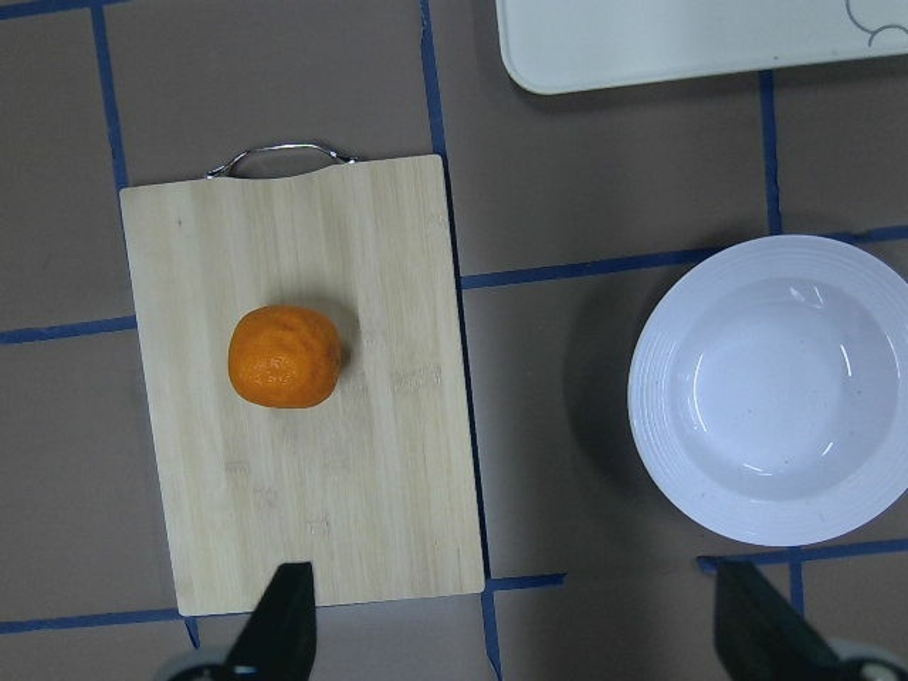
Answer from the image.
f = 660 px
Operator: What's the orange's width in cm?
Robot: around 7.5 cm
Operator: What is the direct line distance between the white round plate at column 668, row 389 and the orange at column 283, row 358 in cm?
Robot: around 27.0 cm
